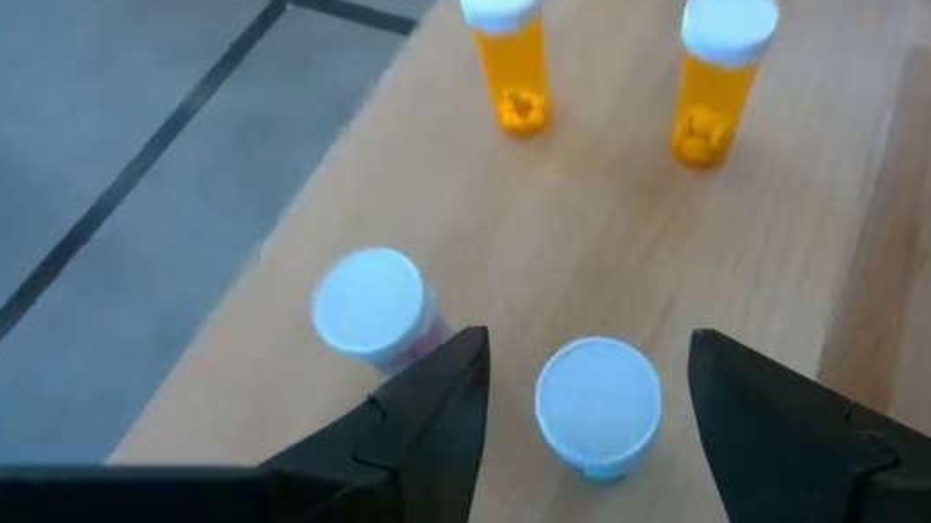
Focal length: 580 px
the white-capped pale blue bottle at pixel 596,410 - width:
1.0 inches
the white-capped pale blue bottle at pixel 596,410 depth:
4.6 inches
